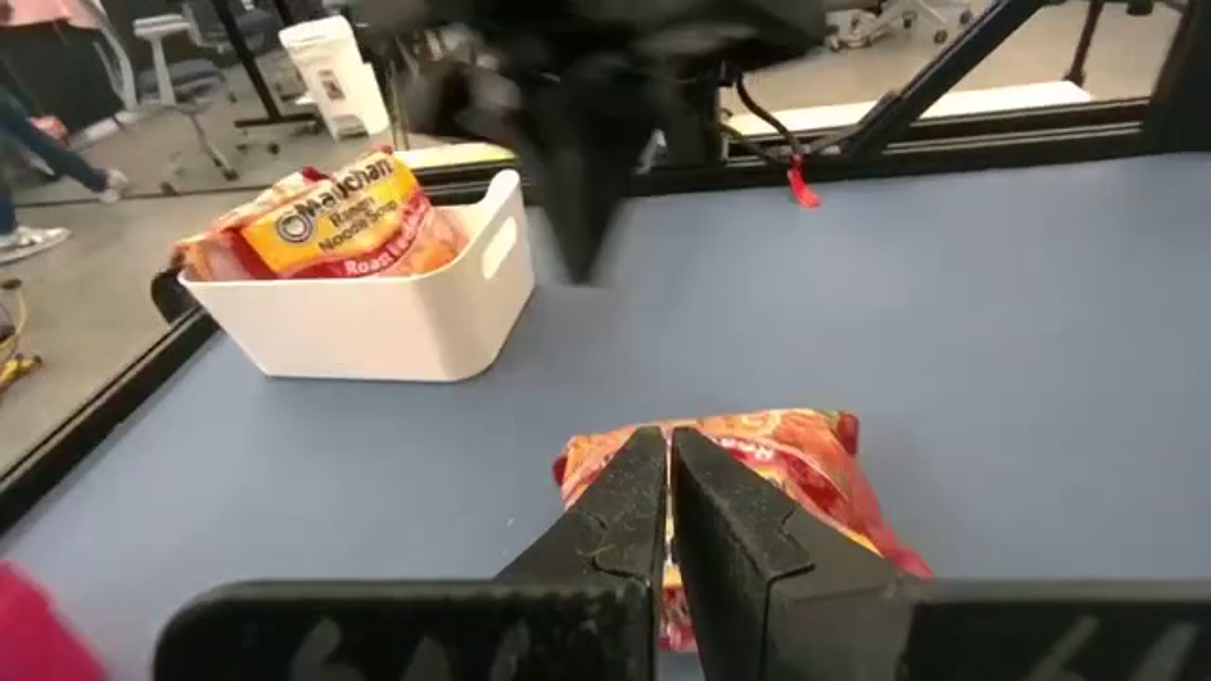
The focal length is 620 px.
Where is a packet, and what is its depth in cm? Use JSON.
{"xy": [791, 443], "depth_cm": 23.3}
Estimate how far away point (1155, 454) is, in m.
0.26
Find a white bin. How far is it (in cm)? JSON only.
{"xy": [375, 328], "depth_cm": 35.5}
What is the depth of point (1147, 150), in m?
0.46
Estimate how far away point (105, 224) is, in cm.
324.4
